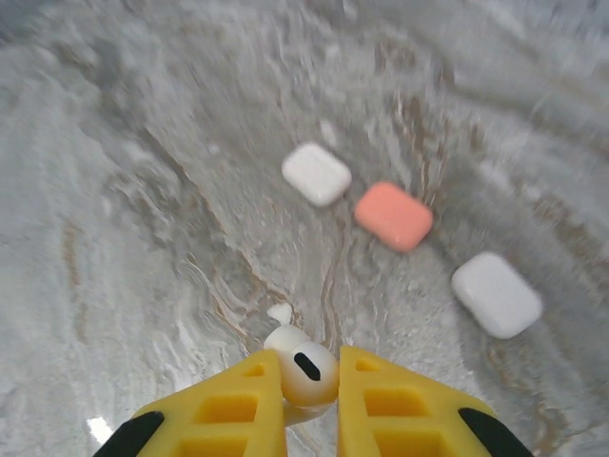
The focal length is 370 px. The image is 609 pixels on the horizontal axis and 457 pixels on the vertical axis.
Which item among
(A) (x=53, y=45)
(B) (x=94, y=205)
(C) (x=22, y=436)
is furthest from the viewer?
(A) (x=53, y=45)

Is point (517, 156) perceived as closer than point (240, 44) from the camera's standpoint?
Yes

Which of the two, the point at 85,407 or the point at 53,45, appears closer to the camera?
the point at 85,407

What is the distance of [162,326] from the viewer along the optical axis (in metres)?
0.301

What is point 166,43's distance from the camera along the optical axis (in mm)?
439

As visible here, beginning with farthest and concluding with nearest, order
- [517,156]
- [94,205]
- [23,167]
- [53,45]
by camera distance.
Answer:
1. [53,45]
2. [23,167]
3. [94,205]
4. [517,156]

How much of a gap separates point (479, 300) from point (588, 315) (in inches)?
3.20

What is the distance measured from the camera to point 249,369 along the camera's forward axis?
0.264ft

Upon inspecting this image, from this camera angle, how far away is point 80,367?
29.4 cm

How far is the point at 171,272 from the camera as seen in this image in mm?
319

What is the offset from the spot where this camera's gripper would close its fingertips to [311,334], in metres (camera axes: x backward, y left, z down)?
(-0.192, -0.003, 0.046)

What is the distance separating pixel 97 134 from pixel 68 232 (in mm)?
113

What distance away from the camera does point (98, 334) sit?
11.94 inches

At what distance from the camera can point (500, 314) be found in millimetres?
265

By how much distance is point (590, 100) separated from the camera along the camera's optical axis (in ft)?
1.132

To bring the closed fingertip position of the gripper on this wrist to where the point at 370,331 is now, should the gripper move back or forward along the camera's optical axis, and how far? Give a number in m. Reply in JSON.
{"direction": "forward", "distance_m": 0.188}

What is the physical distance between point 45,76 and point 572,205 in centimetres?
57.1

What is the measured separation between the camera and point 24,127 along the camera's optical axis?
0.408 meters

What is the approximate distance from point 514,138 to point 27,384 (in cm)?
46.3

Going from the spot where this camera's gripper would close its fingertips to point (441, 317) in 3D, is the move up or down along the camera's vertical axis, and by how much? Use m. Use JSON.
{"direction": "down", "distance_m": 0.032}

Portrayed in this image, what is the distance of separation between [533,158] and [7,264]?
486mm

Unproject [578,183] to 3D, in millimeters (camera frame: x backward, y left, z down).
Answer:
(-312, -231, -38)

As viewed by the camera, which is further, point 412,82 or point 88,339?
point 412,82

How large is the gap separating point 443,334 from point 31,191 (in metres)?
0.407

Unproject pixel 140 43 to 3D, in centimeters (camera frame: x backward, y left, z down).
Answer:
(-44.4, 20.0, -22.3)

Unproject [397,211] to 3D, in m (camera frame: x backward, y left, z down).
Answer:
(-0.298, -0.073, -0.013)

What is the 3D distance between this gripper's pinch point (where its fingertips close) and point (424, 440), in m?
0.040
